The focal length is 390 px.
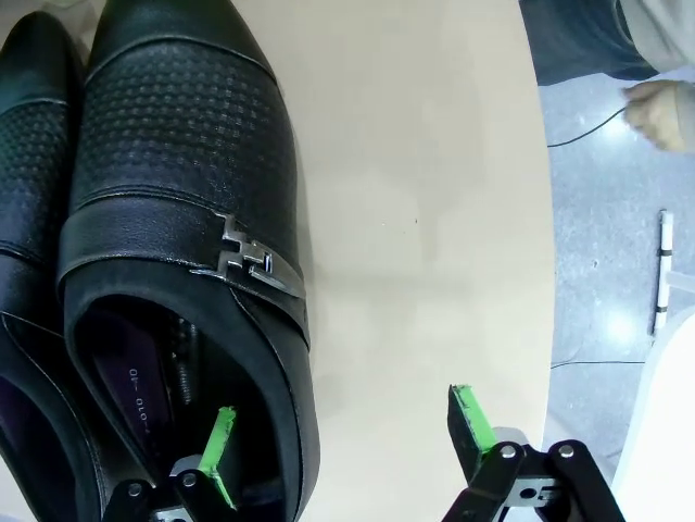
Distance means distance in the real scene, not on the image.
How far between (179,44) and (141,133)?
0.042m

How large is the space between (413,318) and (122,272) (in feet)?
0.487

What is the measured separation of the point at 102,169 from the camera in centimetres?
11.0

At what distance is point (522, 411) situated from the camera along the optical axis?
225 millimetres

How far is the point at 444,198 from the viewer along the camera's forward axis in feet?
0.636

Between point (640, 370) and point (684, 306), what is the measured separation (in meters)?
0.350

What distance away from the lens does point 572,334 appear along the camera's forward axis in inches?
47.82

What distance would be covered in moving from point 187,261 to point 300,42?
0.133m

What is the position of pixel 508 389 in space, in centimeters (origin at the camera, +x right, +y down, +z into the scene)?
(9.9, 7.2, 22.0)

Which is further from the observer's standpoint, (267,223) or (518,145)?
(518,145)

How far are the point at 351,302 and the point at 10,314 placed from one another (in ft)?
0.512

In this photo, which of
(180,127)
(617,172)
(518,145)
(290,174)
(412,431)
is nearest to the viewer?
(180,127)

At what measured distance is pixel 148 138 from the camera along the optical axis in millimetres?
116

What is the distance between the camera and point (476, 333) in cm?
21.0

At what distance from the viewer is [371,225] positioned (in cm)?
19.4

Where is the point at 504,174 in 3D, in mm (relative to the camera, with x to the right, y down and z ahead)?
(83, -51, 193)

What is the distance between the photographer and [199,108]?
12.5cm

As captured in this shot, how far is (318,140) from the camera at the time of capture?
0.604 feet

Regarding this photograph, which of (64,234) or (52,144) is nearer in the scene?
(64,234)

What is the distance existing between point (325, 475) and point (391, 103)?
216 millimetres

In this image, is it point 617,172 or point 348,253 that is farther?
point 617,172

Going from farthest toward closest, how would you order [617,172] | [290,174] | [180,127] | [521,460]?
[617,172]
[290,174]
[180,127]
[521,460]

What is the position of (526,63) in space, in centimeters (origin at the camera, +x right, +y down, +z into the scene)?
(9.9, -11.4, 18.1)
